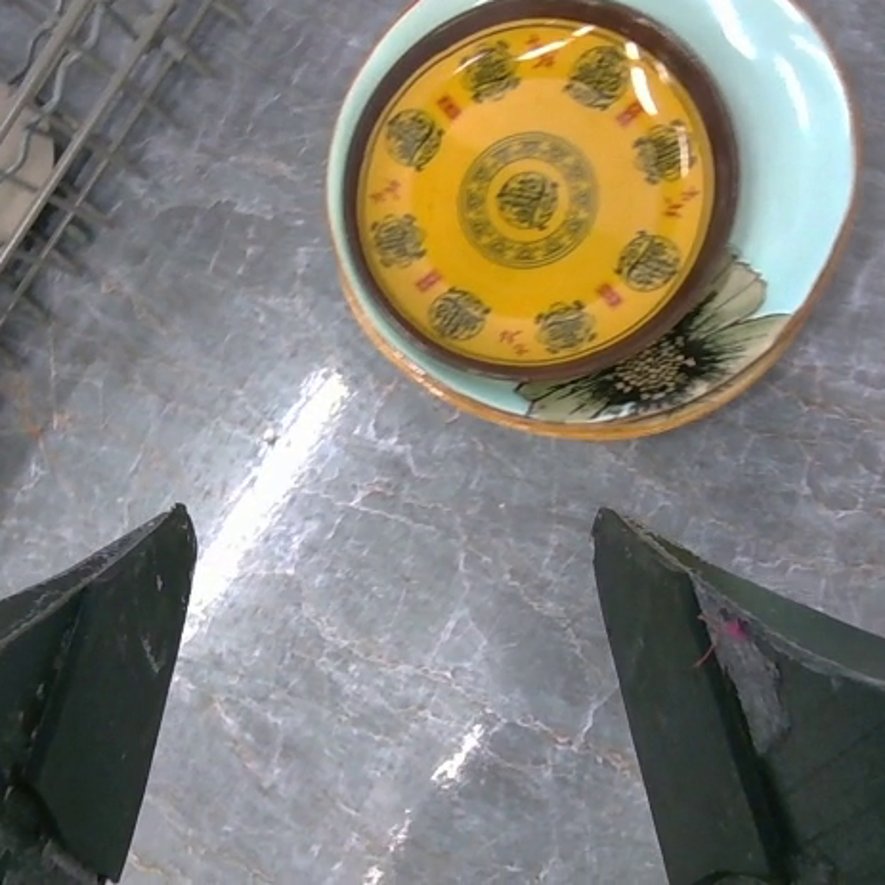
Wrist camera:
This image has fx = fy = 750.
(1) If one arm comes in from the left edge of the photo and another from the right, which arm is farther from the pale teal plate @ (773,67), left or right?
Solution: Left.
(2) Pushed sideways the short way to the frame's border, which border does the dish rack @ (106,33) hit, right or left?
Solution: Left.
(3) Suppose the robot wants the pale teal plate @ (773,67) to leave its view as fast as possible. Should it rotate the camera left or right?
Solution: Left.
